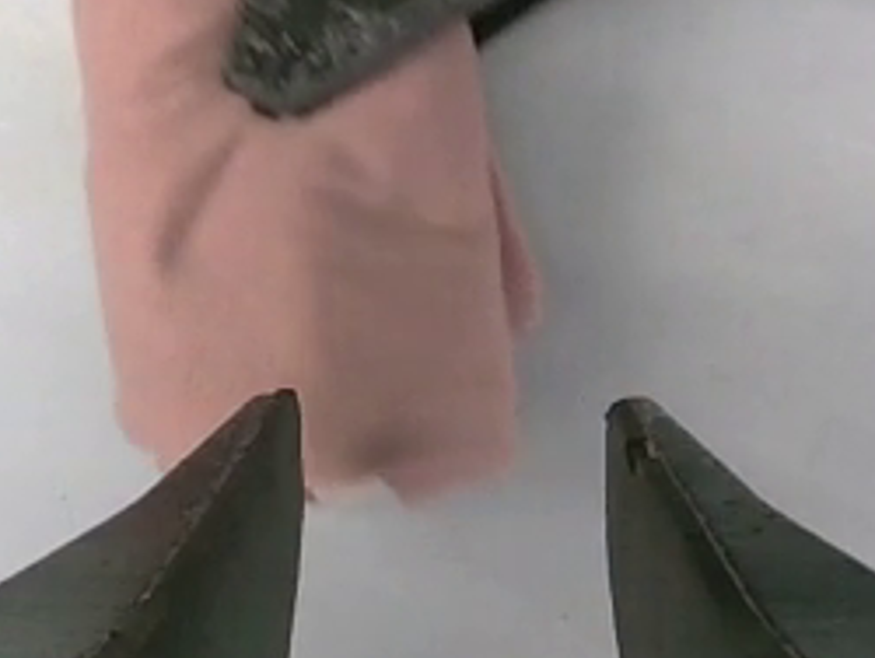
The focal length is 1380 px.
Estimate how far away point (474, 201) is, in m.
0.179
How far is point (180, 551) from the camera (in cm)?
9.8
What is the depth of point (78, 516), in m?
0.206
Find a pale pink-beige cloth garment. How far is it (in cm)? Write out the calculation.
Location: (330, 253)
Endpoints: (90, 151), (479, 105)
Span in the image = √((479 - 90)² + (151 - 105)²) = 392 px
True span ≈ 5.1 cm
Distance from the camera = focal length × true span / span in the image = 1380 × 5.1 / 392 = 18.0 cm
